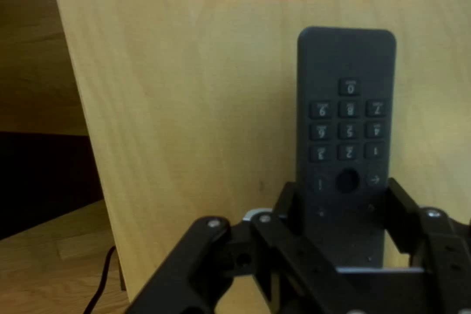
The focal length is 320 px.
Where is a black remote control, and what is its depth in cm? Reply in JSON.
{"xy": [346, 55], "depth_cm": 13.8}
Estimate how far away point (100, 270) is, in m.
0.958
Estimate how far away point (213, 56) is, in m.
0.176
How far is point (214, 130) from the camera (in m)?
0.178
